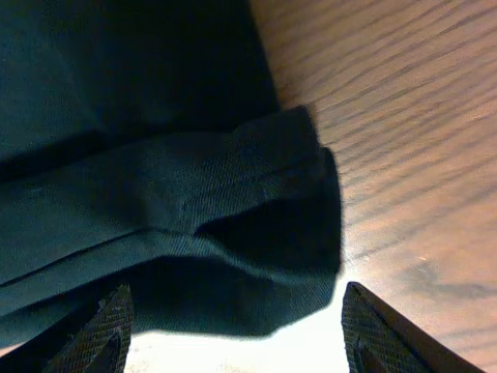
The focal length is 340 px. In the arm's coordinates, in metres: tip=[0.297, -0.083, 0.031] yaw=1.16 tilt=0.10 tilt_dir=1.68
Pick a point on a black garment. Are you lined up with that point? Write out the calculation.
Black garment: at (114, 166)
Where the gripper would land: (228, 230)
Gap right in the picture ≈ -0.037 m
Gap up in the picture ≈ 0.034 m
Picture right, in the arm's axes = (cos(yaw), sin(yaw)) = (cos(1.16), sin(1.16)) = (0.399, 0.917)
Picture up, in the arm's axes = (-sin(yaw), cos(yaw)) = (-0.917, 0.399)
Move = gap right × picture right + gap up × picture up = -0.037 × (0.399, 0.917) + 0.034 × (-0.917, 0.399) = (-0.046, -0.020) m
New position = tip + move = (0.297, -0.083) + (-0.046, -0.020) = (0.251, -0.103) m
Distance to move = √((-0.046)² + (-0.020)²) = 0.050 m
Lined up (within 0.02 m)? 0.050 ≥ 0.02, so no
